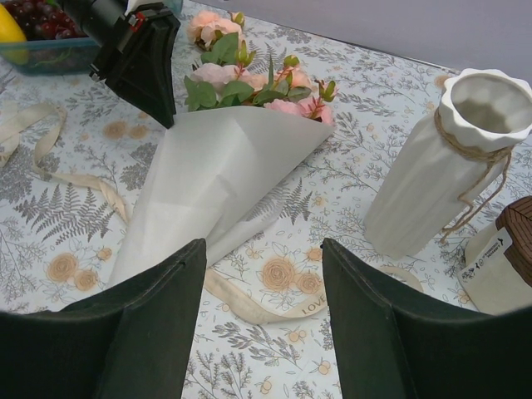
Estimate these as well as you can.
the brown lid horizontal side vs hand: right
range to the paper seen at (220, 158) from gripper tips: 26 cm
jaw tips to the brown lid forward along the gripper's axis: 12 cm
the pink rose seen at (219, 75) side-to-side offset from the jaws: 7 cm to the left
camera depth of the pink rose seen at (219, 75): 49 cm
distance from fingertips to the vase seen at (483, 114): 23 cm
